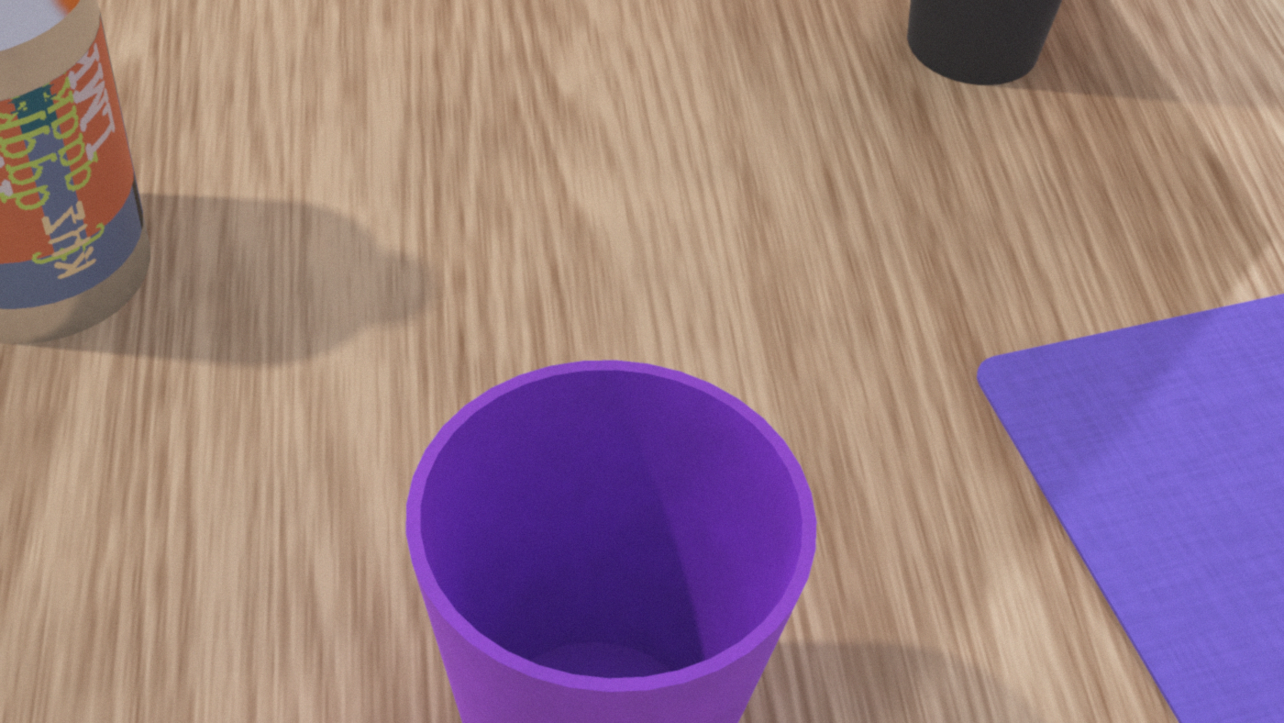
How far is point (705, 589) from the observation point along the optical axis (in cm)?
42.0

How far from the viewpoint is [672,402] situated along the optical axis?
0.393 m

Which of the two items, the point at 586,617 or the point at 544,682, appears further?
the point at 586,617

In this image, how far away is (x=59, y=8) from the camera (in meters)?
0.448

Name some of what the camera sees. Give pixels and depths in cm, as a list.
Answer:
- cup (608, 547): 42.7 cm

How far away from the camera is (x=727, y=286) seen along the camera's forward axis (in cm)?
54.5

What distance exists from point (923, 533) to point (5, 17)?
0.280 m

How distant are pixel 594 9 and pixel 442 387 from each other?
0.191 m

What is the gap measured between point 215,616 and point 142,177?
0.575 ft

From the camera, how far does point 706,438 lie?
0.395 metres

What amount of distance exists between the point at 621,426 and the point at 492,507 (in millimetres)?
35

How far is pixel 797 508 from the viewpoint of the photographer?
1.211 ft

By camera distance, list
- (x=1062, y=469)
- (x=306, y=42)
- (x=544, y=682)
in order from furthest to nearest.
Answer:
1. (x=306, y=42)
2. (x=1062, y=469)
3. (x=544, y=682)

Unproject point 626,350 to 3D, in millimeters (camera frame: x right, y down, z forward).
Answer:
(-5, -3, 525)

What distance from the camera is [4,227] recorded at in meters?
0.478

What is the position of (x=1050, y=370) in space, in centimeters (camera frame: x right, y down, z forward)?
(12.5, 0.3, 52.7)

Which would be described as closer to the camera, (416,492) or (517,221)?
(416,492)

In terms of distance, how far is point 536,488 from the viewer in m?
0.408
